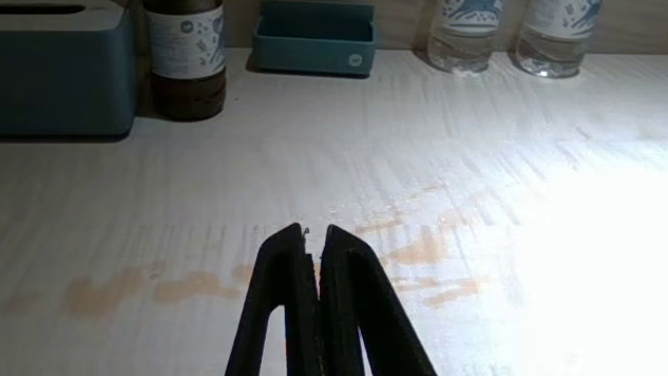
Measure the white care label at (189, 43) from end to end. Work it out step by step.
Actual span ≈ 5.7 cm
Edge pixels: (149, 46), (222, 42)
Apparent span = √((222 - 149)² + (46 - 42)²) = 73 px
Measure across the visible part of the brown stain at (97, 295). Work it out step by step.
Actual span ≈ 4.9 cm
Edge pixels: (63, 303), (146, 285)
Apparent span = √((146 - 63)² + (303 - 285)²) = 85 px
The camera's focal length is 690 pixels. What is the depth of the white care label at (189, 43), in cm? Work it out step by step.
Distance = focal length · actual span / apparent span = 690 · 5.7 / 73 = 53.9 cm
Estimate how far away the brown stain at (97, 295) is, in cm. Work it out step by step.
Distance = focal length · actual span / apparent span = 690 · 4.9 / 85 = 39.8 cm
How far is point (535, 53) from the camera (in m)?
0.666
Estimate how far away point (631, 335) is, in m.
0.384
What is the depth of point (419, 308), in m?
0.398
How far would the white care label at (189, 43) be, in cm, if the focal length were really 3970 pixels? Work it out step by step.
Distance = focal length · actual span / apparent span = 3970 · 5.7 / 73 = 310.0 cm
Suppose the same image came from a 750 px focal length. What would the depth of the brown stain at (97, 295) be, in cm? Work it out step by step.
Distance = focal length · actual span / apparent span = 750 · 4.9 / 85 = 43.2 cm
